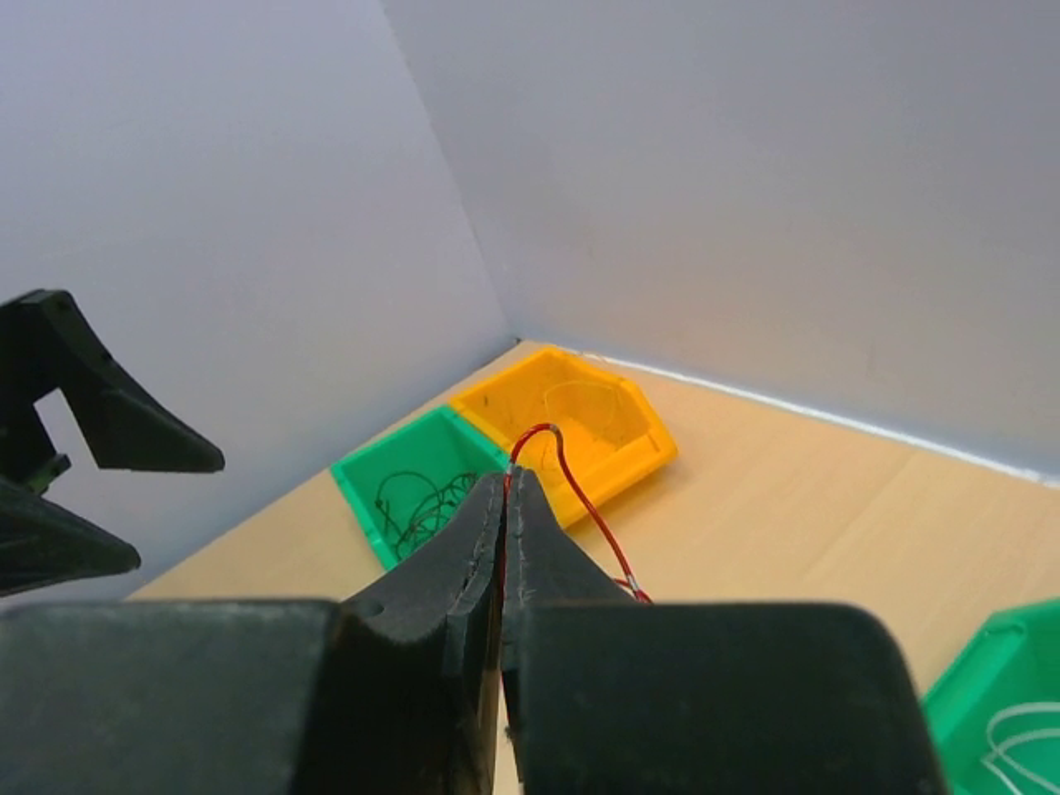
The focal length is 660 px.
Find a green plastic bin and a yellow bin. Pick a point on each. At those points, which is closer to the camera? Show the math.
Green plastic bin: at (403, 484), depth: about 59.8 cm
Yellow bin: at (605, 462), depth: about 51.4 cm
Depths: 51.4 < 59.8
Answer: yellow bin
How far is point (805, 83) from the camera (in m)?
0.41
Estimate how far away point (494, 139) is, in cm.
70.9
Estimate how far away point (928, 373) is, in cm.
45.8
